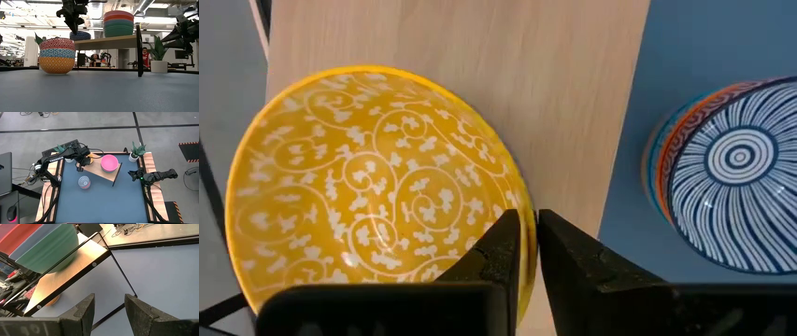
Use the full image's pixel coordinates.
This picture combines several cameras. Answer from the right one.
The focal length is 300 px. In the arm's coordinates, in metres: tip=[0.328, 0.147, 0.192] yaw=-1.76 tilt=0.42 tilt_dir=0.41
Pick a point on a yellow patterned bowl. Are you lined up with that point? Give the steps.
Yellow patterned bowl: pixel (367, 187)
Going straight down, the gripper lands at: (541, 208)
Gap right in the image ≈ -0.081 m
Gap up in the image ≈ 0.011 m
Image right, in the arm's axes = (cos(yaw), sin(yaw)) = (cos(-1.76), sin(-1.76)) = (-0.188, -0.982)
Image up, in the arm's axes = (-sin(yaw), cos(yaw)) = (0.982, -0.188)
Move = gap right × image right + gap up × image up = -0.081 × (-0.188, -0.982) + 0.011 × (0.982, -0.188) = (0.026, 0.077) m
Goal = tip + move = (0.328, 0.147) + (0.026, 0.077) = (0.354, 0.224) m
Distance to move = √(0.026² + 0.077²) = 0.081 m
Lined up (within 0.02 m)? 0.081 ≥ 0.02, so no
